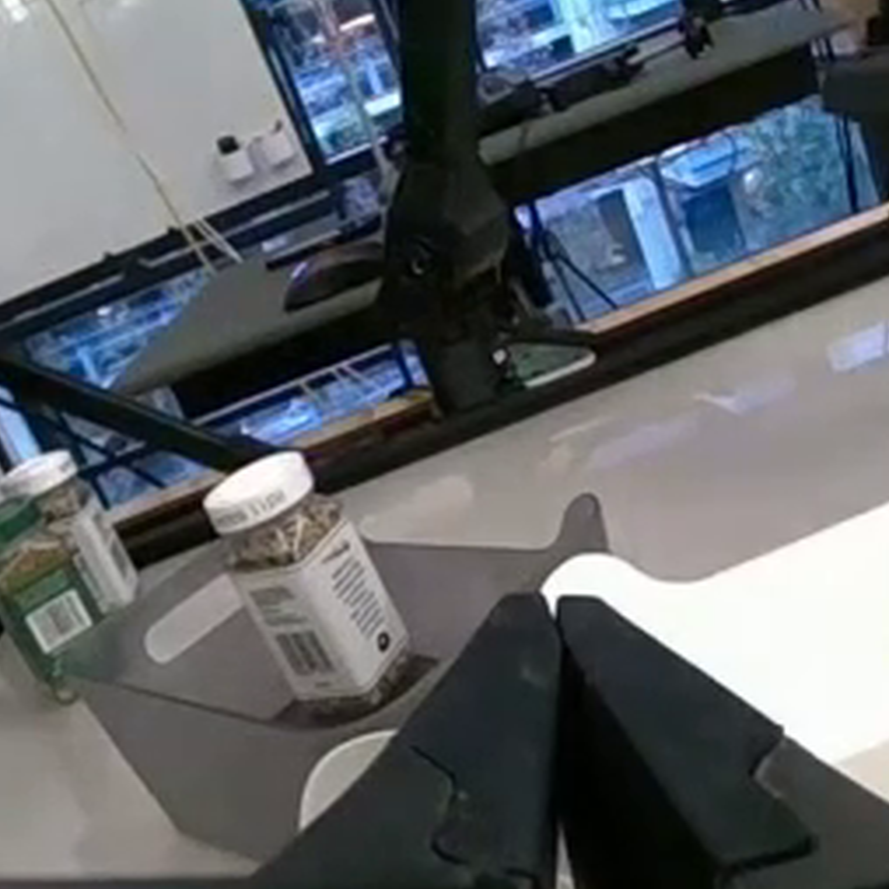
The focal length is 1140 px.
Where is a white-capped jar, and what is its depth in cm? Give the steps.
Location: (313, 589)
Endpoints: (253, 615), (368, 557)
Size in pixels = sqrt((368 - 253)^2 + (615 - 557)^2) = 129 px
True size: about 4.3 cm
Depth = focal length * true size / size in pixels = 1140 * 4.3 / 129 = 38.0 cm
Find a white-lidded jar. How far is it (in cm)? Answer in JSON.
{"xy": [40, 481], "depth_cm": 59.1}
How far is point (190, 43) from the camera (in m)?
3.083
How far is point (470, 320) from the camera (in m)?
0.752
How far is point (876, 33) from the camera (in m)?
0.540
